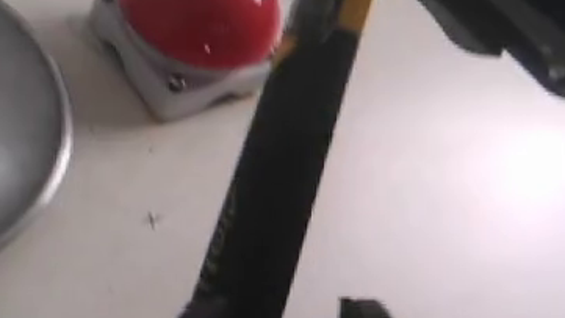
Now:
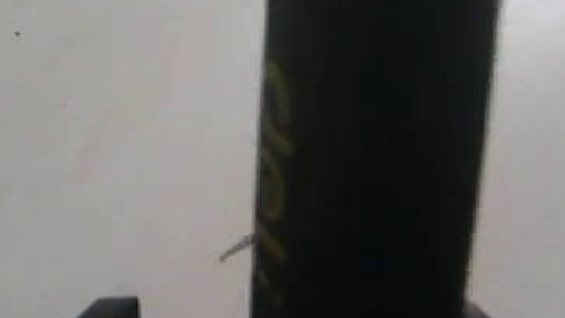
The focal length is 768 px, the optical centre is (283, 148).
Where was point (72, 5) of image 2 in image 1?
[146, 279]
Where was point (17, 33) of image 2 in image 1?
[114, 292]
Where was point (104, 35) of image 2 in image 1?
[160, 298]
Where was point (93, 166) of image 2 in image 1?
out of view
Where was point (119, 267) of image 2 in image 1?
out of view
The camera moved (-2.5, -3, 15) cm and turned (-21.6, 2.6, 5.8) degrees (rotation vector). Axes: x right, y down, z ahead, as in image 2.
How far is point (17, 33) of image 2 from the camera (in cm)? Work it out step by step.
Match in image 1: (114, 292)
Lens distortion: small
Without the rotation = (114, 292) rotated by (21.6, -2.6, -5.8) degrees = (78, 18)
Disparity in x = 78 - 17 = 61 px
Pixels from centre = 78 - 283 = -205 px
Depth = (focal length * move right - pixels from centre * move ahead) / disparity = (768 * (-2.5) - (-205) * 15) / 61 = (-1920 - (-3075)) / 61 = 1155 / 61 = 18.9 cm
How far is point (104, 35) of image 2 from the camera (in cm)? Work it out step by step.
Match in image 1: (160, 298)
Lens distortion: small
Without the rotation = (160, 298) rotated by (21.6, -2.6, -5.8) degrees = (125, 19)
Disparity in x = 125 - 104 = 21 px
Pixels from centre = 125 - 283 = -158 px
Depth = (focal length * move right - pixels from centre * move ahead) / disparity = (768 * (-2.5) - (-158) * 15) / 21 = (-1920 - (-2370)) / 21 = 450 / 21 = 21.4 cm
